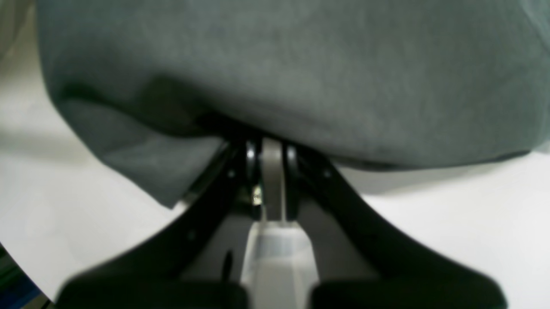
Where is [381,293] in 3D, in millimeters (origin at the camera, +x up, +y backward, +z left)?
(-22, -38, -17)

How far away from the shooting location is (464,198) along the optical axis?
0.153m

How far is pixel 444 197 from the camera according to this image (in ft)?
0.505

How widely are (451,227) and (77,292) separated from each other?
0.621ft

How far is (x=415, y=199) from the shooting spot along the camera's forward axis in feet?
0.509

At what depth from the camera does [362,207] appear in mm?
66

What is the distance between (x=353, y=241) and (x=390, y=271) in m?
0.010

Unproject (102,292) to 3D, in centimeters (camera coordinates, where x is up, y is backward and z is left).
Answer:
(-2.2, -3.8, 2.8)

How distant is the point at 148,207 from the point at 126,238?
1.22 inches

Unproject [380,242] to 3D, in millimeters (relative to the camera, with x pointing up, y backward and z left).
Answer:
(-21, -55, -24)

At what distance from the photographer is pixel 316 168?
0.083m

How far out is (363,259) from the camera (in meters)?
0.051

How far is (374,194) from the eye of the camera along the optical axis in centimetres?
15.6

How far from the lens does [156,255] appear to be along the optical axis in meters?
0.051

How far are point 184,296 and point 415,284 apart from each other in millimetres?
37
